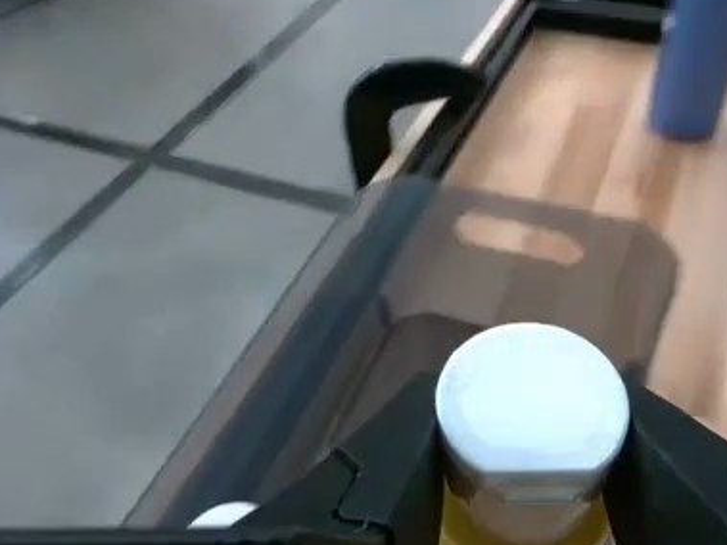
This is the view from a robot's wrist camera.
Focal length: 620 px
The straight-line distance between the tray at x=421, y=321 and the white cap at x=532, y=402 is 9.5 inches.
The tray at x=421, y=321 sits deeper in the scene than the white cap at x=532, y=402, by 9.5 inches.
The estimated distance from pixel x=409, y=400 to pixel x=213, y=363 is 53.9 inches.
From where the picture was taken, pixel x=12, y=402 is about 56.4 inches away.
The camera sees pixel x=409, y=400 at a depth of 3.7 inches.
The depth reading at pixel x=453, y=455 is 3.3 inches.
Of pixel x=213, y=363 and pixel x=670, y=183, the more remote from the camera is pixel x=213, y=363.
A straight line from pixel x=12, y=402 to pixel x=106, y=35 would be 67.7 inches long.
